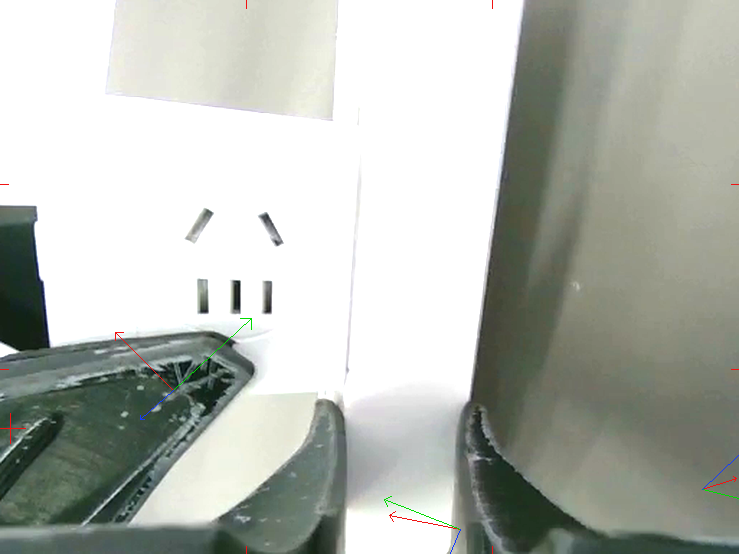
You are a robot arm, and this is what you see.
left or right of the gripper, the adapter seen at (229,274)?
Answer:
I'd say left.
